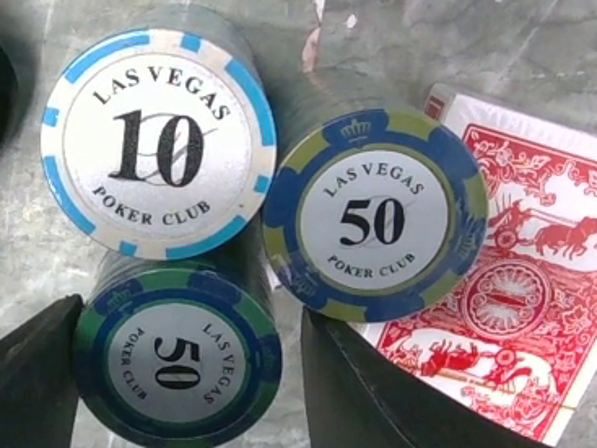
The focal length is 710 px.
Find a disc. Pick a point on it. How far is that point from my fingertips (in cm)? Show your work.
Where the fingertips would meet: at (190, 317), depth: about 14.9 cm
Disc: at (374, 210), depth: about 12.4 cm
Ahead = object depth - fingertip depth = 12.4 - 14.9 = -2.5 cm
Right of the fingertips: about 3.3 cm
Down from the fingertips: about -2.2 cm
Straight-line distance = sqrt(ahead^2 + right^2 + down^2) = sqrt((-2.5)^2 + 3.3^2 + (-2.2)^2) = 4.7 cm
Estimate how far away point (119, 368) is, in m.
0.133
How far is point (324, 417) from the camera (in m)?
0.108
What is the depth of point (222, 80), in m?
0.115
